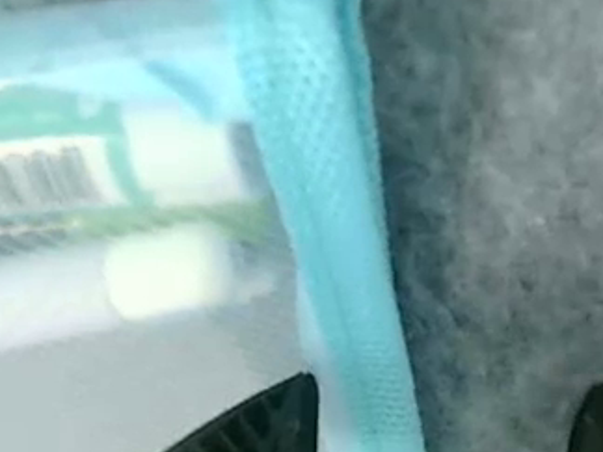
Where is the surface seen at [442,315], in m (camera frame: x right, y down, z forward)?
(0.019, 0.012, 0.113)

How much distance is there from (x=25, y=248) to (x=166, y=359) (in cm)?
2.6

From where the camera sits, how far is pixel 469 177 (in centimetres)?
10.3

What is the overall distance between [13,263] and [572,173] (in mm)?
77

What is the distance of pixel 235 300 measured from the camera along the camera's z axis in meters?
0.120

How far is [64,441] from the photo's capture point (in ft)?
0.457

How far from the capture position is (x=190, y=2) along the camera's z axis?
10.2 cm

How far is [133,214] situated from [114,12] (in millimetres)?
27

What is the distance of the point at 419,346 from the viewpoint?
117 millimetres

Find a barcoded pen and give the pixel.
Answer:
(6, 179)

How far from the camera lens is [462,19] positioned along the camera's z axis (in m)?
0.095

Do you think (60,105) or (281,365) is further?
(281,365)

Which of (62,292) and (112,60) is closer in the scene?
(112,60)

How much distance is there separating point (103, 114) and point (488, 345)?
0.058m

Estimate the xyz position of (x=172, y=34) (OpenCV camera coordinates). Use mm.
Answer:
(-15, -22, 99)

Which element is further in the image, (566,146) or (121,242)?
(121,242)

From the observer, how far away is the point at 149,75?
0.101 m

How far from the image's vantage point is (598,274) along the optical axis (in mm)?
106
